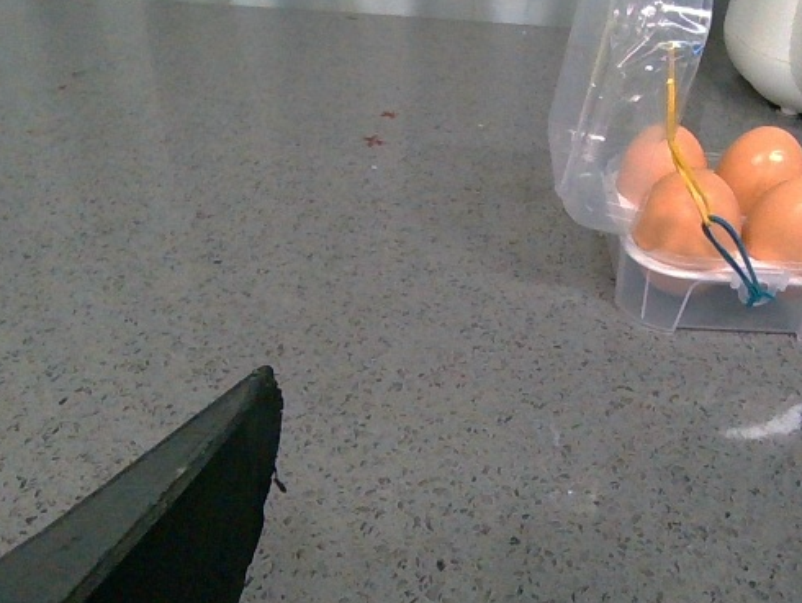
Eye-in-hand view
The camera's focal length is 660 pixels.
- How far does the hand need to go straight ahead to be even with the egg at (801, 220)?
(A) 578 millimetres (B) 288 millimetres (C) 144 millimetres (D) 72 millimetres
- C
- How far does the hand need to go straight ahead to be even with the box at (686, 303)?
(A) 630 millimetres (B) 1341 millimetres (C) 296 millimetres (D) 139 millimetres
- D
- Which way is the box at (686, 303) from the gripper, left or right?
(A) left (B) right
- B
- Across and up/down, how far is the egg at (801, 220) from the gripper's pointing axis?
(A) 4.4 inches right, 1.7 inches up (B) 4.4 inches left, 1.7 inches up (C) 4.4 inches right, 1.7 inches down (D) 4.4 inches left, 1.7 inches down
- C
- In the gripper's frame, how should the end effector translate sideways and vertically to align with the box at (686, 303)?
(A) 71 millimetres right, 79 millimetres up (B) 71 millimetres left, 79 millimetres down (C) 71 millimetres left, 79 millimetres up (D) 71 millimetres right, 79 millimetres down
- D
